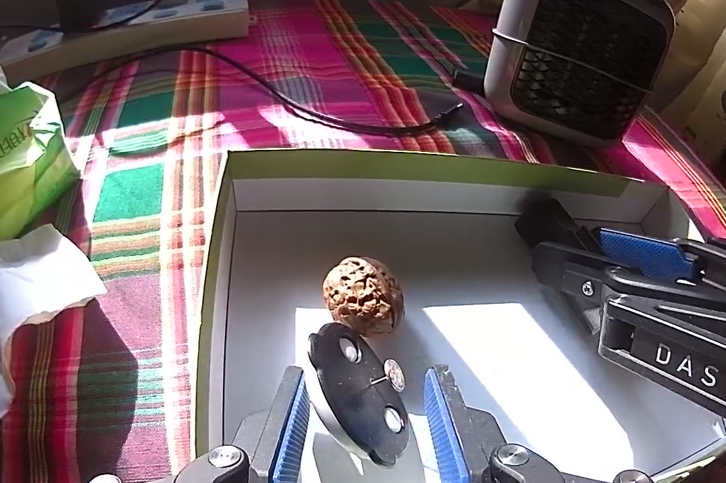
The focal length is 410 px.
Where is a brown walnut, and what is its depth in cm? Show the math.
Location: (365, 304)
Edge pixels: (325, 275), (403, 315)
Size in pixels = sqrt((403 - 325)**2 + (315 - 275)**2) = 88 px
Actual size ~ 3.0 cm
Depth = focal length * actual size / size in pixels = 410 * 3.0 / 88 = 14.0 cm
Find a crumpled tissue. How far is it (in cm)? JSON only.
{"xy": [16, 299], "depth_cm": 11.0}
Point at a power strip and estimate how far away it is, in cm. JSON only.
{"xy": [133, 25], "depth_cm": 24.8}
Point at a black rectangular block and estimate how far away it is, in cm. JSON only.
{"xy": [542, 220], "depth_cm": 17.9}
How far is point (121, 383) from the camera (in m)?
0.125
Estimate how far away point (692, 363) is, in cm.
8.0
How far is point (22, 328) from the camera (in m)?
0.127
